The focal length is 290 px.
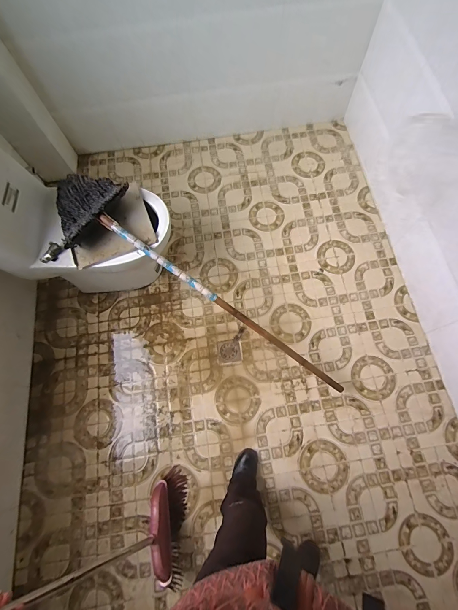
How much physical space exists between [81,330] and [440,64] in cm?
173.5

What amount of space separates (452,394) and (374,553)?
0.655 m

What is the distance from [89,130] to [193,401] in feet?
5.046

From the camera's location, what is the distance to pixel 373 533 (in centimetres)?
102.8

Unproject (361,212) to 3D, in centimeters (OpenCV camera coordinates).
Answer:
(69.3, -48.3, 146.5)

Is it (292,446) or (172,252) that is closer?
(292,446)

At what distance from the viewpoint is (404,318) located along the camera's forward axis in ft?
4.195

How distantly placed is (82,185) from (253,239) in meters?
0.778

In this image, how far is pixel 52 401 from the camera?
50.49 inches

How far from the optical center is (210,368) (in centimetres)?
127.9

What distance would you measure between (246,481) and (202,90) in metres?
1.892

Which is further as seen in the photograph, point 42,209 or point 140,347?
point 140,347

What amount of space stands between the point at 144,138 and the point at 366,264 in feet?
4.683

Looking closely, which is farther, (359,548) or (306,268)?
(306,268)

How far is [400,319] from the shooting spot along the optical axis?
50.34 inches

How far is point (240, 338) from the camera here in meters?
1.310

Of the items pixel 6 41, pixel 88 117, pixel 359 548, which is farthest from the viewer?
pixel 88 117

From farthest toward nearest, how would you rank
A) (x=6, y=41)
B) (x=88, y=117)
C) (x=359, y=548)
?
(x=88, y=117) → (x=6, y=41) → (x=359, y=548)

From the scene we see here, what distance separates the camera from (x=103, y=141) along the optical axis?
64.55 inches

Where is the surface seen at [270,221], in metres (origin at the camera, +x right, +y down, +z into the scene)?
(0.221, -0.442, 1.490)

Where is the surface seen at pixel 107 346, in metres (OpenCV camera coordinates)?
(-0.557, 0.186, 1.343)

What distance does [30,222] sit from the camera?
1.054 meters

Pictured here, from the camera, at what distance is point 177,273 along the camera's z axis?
3.373 feet
